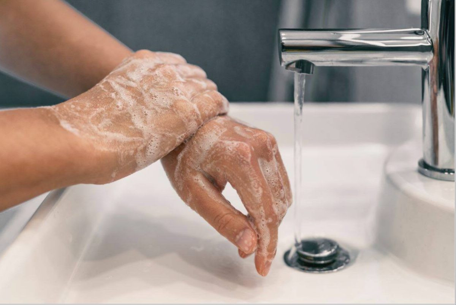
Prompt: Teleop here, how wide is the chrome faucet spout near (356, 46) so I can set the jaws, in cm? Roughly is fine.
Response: 3 centimetres

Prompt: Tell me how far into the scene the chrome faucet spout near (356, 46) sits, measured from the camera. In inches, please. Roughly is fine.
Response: 24 inches

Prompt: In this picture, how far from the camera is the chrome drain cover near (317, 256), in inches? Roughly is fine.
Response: 26 inches

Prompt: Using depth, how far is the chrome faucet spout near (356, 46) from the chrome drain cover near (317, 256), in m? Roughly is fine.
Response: 0.20 metres

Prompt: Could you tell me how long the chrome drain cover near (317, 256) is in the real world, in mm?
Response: 62 millimetres

